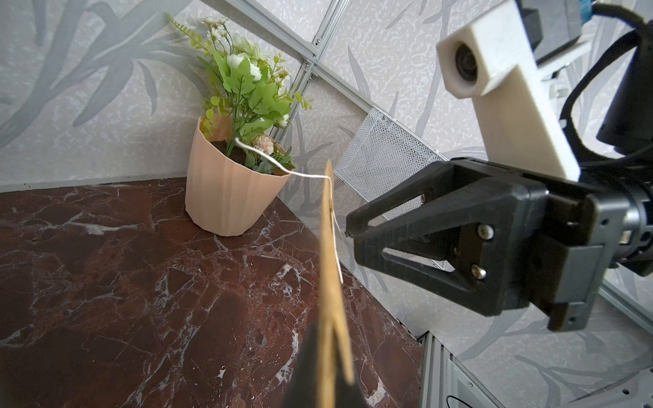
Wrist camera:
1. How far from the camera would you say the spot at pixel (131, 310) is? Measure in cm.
About 31.9 centimetres
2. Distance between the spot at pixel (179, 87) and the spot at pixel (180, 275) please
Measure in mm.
About 354 millimetres
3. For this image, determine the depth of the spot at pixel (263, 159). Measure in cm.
About 48.4 centimetres
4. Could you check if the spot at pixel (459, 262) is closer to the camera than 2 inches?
No
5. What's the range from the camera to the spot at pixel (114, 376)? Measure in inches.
About 10.4 inches
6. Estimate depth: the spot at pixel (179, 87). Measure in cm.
About 47.3 centimetres
